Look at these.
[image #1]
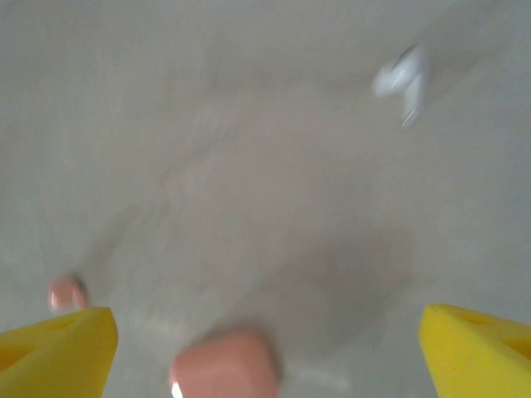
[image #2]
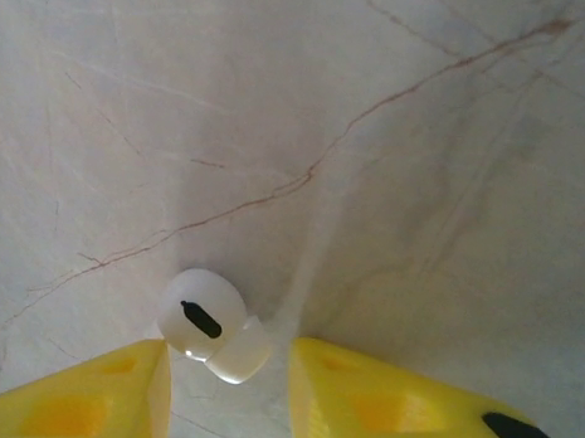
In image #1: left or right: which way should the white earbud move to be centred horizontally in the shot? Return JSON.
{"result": "left"}
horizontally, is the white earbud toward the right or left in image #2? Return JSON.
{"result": "left"}
